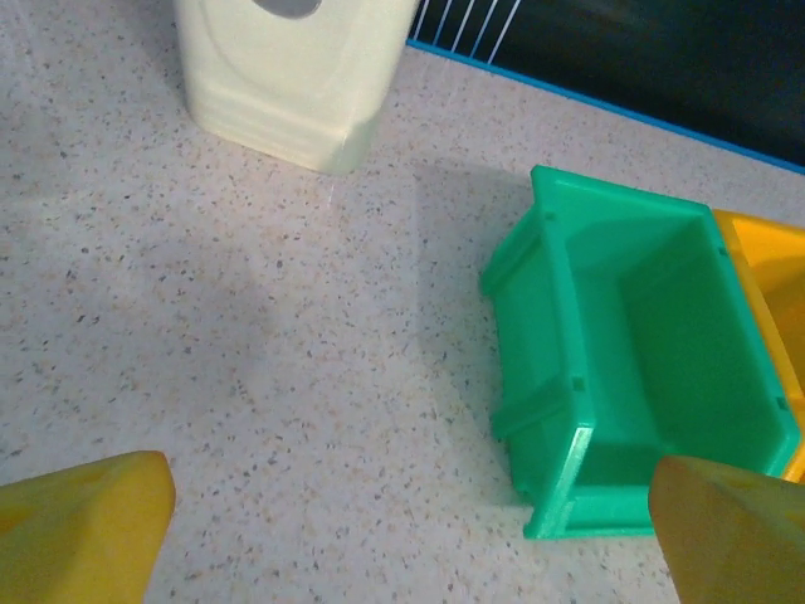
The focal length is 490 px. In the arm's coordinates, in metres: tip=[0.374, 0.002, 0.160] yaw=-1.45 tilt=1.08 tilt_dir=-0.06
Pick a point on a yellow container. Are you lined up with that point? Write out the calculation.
Yellow container: pixel (767, 251)
Spot straight below the gripper: (303, 558)
Gap right in the picture ≈ 0.276 m
Gap up in the picture ≈ 0.185 m
Picture right, in the arm's axes = (cos(yaw), sin(yaw)) = (cos(-1.45), sin(-1.45)) = (0.121, -0.993)
Picture up, in the arm's axes = (-sin(yaw), cos(yaw)) = (0.993, 0.121)
Move = gap right × picture right + gap up × picture up = 0.276 × (0.121, -0.993) + 0.185 × (0.993, 0.121) = (0.217, -0.252) m
Target = tip + move = (0.374, 0.002) + (0.217, -0.252) = (0.591, -0.250) m
Distance to move = √(0.217² + (-0.252)²) = 0.333 m
Lined up (within 0.02 m)? 0.333 ≥ 0.02, so no
